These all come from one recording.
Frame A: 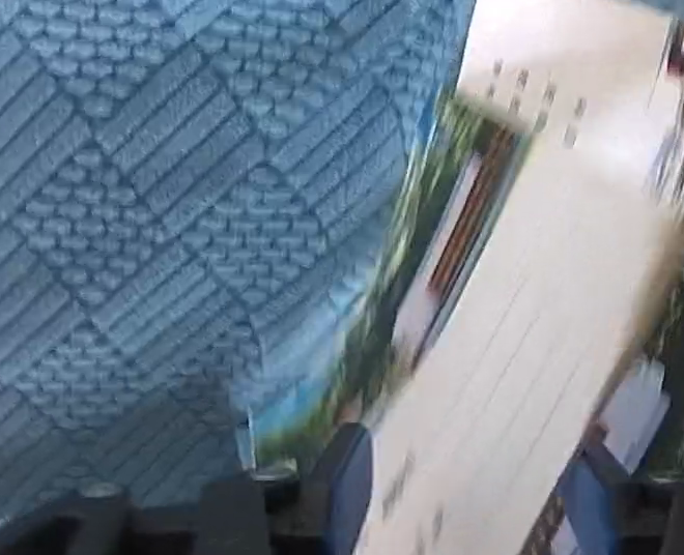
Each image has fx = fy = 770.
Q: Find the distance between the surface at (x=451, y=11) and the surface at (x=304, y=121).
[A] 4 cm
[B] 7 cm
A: B
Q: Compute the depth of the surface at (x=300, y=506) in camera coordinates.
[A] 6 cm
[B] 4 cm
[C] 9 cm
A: C
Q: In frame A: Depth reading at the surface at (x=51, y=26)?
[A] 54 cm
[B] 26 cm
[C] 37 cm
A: B
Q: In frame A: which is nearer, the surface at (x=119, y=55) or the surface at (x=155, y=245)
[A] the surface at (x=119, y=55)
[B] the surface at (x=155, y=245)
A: A
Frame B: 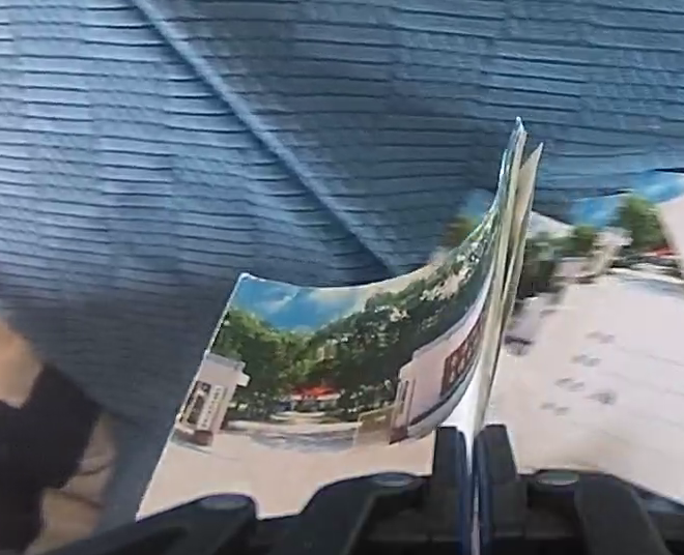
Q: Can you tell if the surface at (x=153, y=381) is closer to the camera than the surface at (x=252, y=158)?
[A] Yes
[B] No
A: B
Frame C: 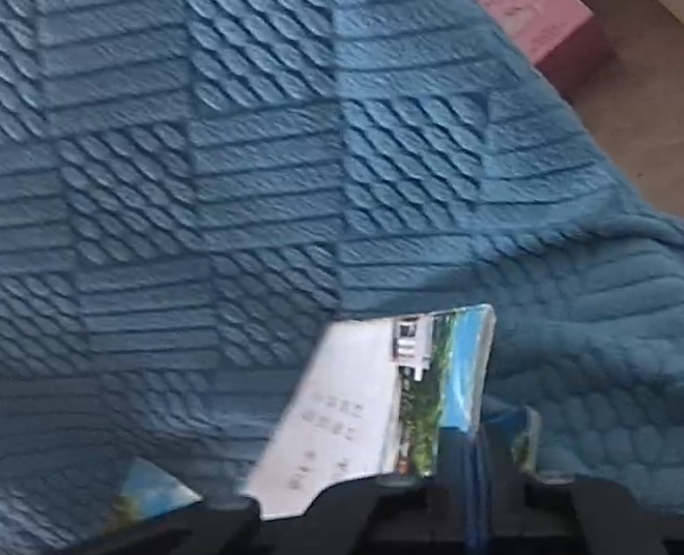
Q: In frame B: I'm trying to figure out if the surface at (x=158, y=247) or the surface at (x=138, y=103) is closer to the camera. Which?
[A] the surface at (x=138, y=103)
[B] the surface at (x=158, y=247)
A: A
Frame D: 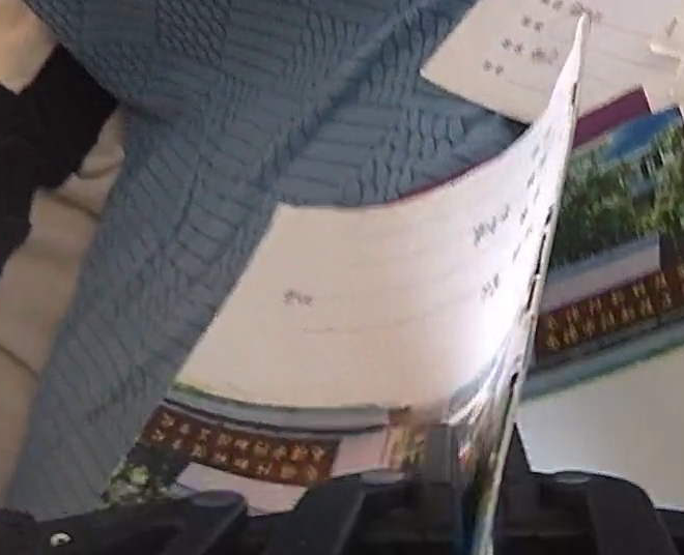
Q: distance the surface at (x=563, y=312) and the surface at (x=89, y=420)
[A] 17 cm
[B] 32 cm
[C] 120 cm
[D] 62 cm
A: B
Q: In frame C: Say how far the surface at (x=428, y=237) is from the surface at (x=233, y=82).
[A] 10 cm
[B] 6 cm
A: A
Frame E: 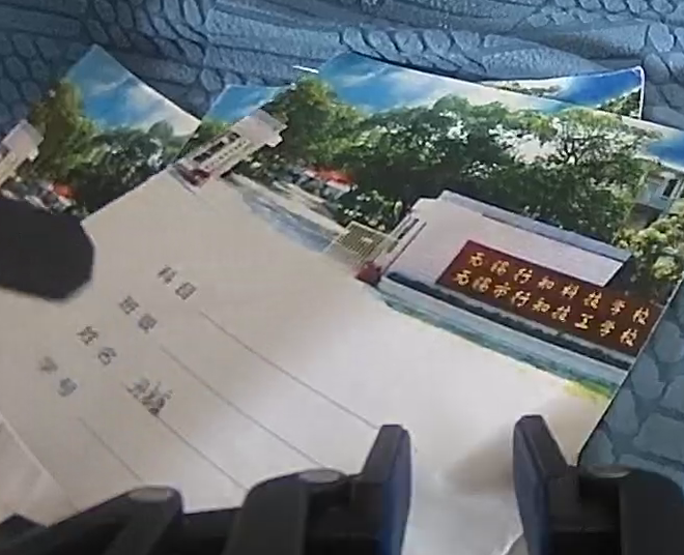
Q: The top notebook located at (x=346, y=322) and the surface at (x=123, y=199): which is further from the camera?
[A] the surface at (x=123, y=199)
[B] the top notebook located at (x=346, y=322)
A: A
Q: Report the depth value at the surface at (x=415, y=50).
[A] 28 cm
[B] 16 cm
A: A
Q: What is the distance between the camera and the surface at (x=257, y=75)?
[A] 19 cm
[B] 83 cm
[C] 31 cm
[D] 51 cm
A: C
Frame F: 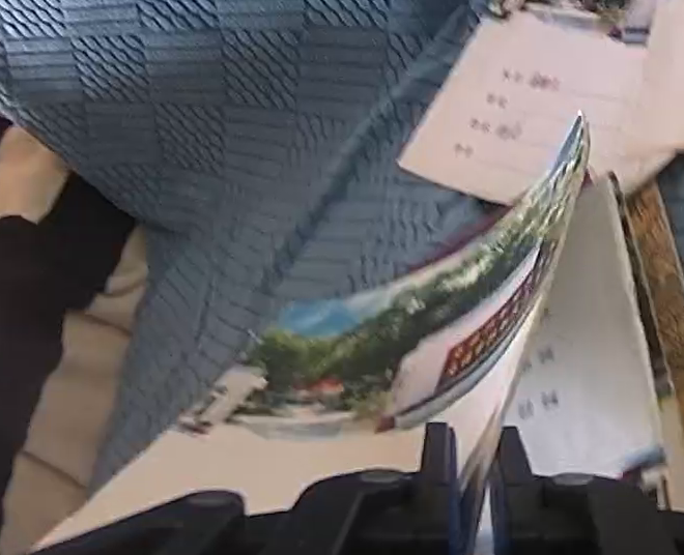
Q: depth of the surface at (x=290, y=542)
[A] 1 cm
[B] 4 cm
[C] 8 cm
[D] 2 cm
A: C
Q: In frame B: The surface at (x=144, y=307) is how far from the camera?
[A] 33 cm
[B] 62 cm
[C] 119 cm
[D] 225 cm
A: B
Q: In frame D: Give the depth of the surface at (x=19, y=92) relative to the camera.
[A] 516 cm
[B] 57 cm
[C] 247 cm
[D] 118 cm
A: B
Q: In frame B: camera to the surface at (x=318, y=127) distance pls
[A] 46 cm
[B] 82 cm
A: A
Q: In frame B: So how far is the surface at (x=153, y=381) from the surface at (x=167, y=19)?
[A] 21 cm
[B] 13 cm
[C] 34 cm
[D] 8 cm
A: C
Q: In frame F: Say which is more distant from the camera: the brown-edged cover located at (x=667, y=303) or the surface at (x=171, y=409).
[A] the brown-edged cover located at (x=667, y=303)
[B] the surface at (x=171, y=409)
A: B
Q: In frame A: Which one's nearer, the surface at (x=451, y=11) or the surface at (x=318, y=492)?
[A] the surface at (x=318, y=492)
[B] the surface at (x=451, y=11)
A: A
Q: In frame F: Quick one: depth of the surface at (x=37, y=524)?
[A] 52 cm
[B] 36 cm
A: A
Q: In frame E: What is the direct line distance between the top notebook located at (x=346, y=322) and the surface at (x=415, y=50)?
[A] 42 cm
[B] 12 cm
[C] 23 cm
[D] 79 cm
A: B
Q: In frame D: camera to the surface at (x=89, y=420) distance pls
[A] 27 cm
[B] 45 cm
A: B
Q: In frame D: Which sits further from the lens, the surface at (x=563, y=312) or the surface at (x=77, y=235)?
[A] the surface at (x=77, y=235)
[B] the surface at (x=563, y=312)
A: A
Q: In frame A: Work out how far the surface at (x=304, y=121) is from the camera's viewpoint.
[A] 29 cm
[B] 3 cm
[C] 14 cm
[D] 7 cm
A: A
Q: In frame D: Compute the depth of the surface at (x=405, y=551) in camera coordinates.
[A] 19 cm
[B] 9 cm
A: B
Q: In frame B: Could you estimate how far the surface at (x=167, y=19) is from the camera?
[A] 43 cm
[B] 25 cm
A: A
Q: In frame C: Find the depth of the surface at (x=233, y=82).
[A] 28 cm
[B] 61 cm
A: A
